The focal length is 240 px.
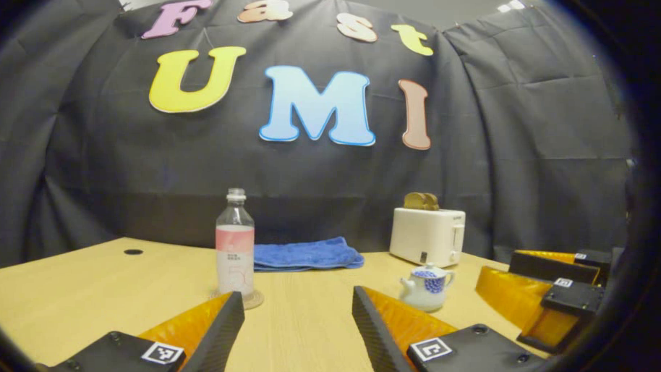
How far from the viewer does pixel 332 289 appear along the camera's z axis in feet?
1.45

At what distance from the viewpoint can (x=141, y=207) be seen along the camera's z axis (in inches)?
22.97

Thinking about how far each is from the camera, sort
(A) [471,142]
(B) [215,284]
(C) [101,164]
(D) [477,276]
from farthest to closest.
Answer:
(A) [471,142]
(C) [101,164]
(D) [477,276]
(B) [215,284]

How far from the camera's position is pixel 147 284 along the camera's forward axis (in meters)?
0.30

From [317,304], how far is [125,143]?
2.795ft

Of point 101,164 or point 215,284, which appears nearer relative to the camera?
point 215,284

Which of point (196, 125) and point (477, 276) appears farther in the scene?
point (196, 125)

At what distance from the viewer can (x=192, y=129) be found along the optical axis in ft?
2.11

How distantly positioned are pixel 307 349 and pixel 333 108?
0.76m

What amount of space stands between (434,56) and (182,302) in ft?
4.65

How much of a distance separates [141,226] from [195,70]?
684mm

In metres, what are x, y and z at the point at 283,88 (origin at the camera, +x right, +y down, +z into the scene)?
(-0.150, -0.386, 0.727)

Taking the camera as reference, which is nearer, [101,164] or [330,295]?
[330,295]

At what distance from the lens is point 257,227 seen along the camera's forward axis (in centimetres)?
67.7

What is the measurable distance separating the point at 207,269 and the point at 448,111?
1107mm

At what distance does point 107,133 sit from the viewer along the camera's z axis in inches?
21.59

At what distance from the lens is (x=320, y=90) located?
758mm

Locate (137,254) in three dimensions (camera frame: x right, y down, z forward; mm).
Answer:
(-535, 221, 453)

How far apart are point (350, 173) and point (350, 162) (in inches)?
1.61

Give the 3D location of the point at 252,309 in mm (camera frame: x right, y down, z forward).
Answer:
(-121, 234, 317)

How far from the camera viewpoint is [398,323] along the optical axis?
96mm

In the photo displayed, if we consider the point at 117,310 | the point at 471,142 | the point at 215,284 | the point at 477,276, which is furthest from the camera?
the point at 471,142

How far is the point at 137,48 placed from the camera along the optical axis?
0.59m
